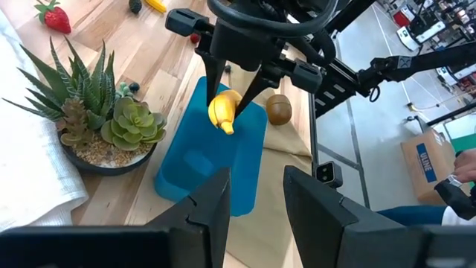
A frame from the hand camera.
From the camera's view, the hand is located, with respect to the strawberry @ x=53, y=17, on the right.
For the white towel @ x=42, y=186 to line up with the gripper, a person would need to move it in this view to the right.
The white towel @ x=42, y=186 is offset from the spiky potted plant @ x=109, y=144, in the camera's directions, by 5.2 cm to the left, 4.0 cm down and 2.8 cm back.
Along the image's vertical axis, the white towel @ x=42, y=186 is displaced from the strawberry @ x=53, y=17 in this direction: down.
